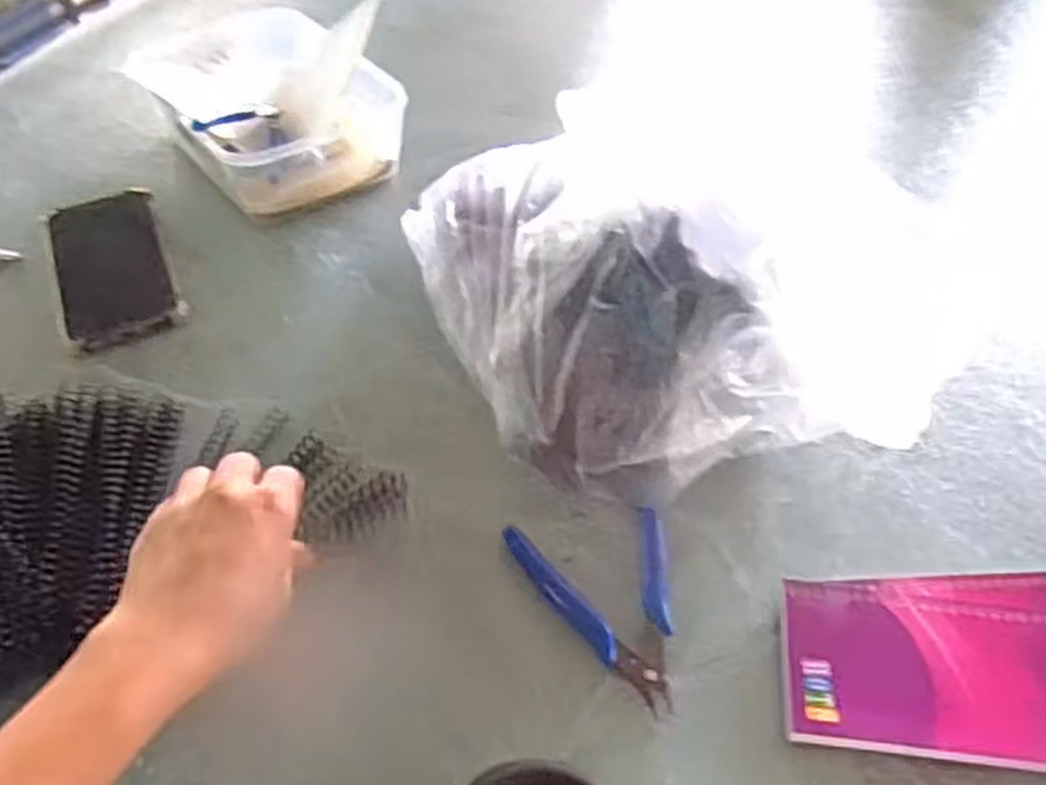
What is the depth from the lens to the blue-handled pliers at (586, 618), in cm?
45.1
